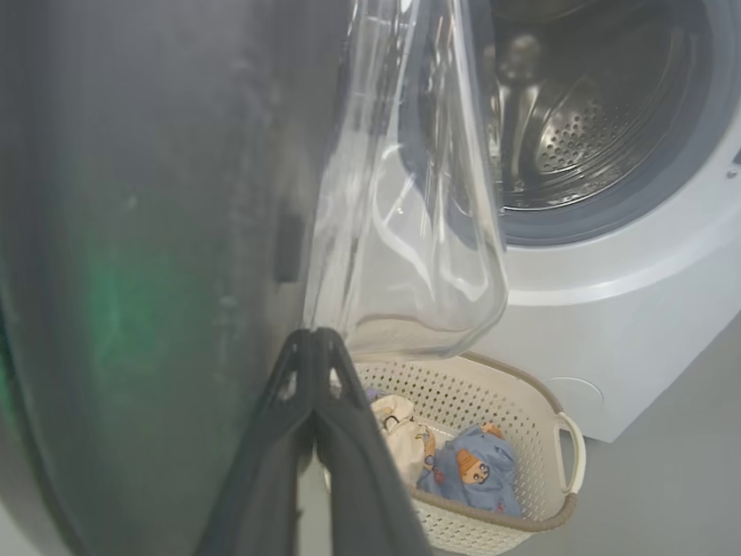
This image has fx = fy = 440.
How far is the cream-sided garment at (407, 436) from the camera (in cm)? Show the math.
Physical size ~ 9.7 cm
Endpoints: (387, 396), (424, 469)
Apparent size = sqrt((424 - 387)**2 + (469 - 396)**2) = 82 px
Distance = focal length * physical size / apparent size = 440 * 9.7 / 82 = 52.0 cm
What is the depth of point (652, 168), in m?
0.45
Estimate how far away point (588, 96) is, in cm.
46.1
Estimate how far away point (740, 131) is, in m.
0.40
